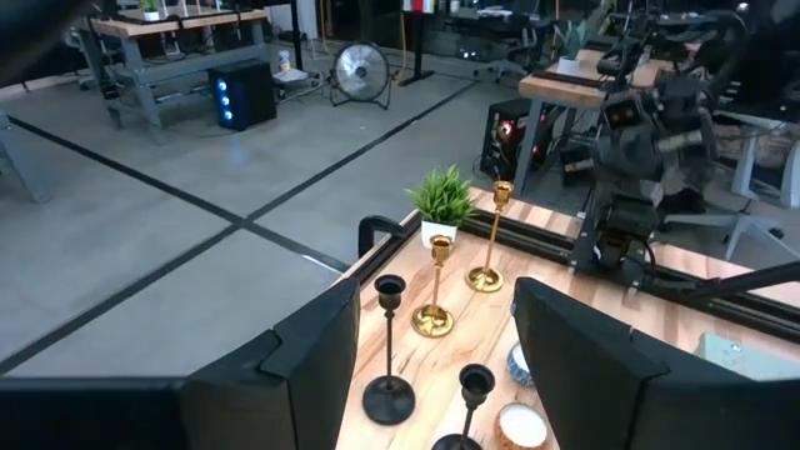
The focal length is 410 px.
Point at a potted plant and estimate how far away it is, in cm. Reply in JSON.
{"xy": [440, 198], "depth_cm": 76.6}
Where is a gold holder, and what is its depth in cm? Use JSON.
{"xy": [431, 319], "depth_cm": 67.0}
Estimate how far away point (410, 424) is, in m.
0.528
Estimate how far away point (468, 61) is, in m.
5.473
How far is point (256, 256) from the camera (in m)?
2.221
